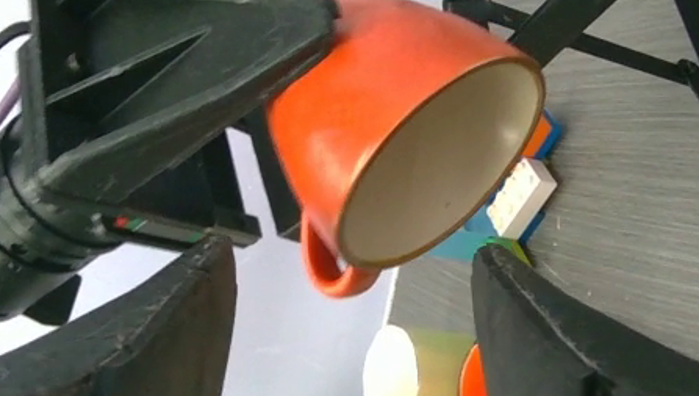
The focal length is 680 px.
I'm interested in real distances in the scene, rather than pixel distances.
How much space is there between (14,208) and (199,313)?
0.14 meters

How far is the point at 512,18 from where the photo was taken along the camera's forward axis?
0.880 ft

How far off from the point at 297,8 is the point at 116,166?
60 mm

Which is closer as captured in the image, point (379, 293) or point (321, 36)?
point (321, 36)

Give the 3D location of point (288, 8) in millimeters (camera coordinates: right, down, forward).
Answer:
(-14, -44, 154)

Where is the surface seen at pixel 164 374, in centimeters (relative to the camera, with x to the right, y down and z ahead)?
(-2.7, 2.6, 10.0)

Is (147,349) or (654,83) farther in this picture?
(654,83)

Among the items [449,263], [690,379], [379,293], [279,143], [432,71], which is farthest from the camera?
[379,293]

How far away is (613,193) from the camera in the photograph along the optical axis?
0.50 metres

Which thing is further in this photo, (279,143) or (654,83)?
(654,83)

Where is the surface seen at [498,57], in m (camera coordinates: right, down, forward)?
(0.032, -0.030, 0.143)

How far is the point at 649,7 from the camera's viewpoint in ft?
1.63

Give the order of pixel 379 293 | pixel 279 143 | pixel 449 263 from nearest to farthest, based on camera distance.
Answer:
pixel 279 143
pixel 449 263
pixel 379 293

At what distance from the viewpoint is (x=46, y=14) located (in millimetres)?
188

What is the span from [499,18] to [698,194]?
0.24 metres

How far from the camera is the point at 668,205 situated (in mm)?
454

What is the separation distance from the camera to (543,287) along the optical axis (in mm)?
111

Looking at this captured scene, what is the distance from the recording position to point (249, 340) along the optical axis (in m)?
0.81

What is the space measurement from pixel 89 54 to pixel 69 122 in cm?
2.5

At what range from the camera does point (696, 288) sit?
425 mm

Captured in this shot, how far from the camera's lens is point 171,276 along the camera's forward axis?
11.9 cm

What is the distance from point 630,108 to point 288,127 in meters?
0.41

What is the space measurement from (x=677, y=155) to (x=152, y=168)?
1.289 ft
